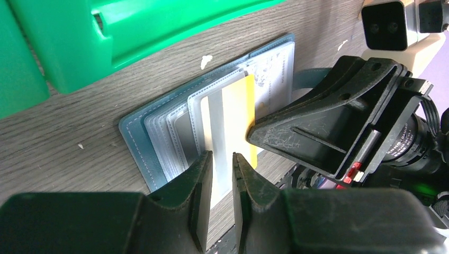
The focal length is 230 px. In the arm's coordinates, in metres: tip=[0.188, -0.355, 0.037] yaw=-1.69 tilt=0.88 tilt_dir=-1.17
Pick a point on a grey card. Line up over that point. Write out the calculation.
Grey card: at (182, 135)
Spot straight below the gripper: (207, 148)
Error right in the image ≈ -0.018 m
Error up in the image ≈ 0.016 m
Image right, in the arm's axes = (cos(yaw), sin(yaw)) = (cos(-1.69), sin(-1.69)) = (-0.119, -0.993)
Image up, in the arm's axes = (-sin(yaw), cos(yaw)) = (0.993, -0.119)
Move = error right × image right + error up × image up = -0.018 × (-0.119, -0.993) + 0.016 × (0.993, -0.119) = (0.018, 0.016) m
Goal = tip + move = (0.188, -0.355) + (0.018, 0.016) = (0.206, -0.339) m
Length of the move = √(0.018² + 0.016²) = 0.024 m
Already lined up (within 0.02 m)? 0.024 ≥ 0.02, so no
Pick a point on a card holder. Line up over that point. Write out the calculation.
Card holder: at (135, 137)
Spot straight below the gripper: (207, 148)
Error right in the image ≈ -0.045 m
Error up in the image ≈ 0.024 m
Image right, in the arm's axes = (cos(yaw), sin(yaw)) = (cos(-1.69), sin(-1.69)) = (-0.119, -0.993)
Image up, in the arm's axes = (-sin(yaw), cos(yaw)) = (0.993, -0.119)
Move = error right × image right + error up × image up = -0.045 × (-0.119, -0.993) + 0.024 × (0.993, -0.119) = (0.029, 0.042) m
Goal = tip + move = (0.188, -0.355) + (0.029, 0.042) = (0.217, -0.313) m
Length of the move = √(0.029² + 0.042²) = 0.051 m
Already lined up (within 0.02 m)? 0.051 ≥ 0.02, so no
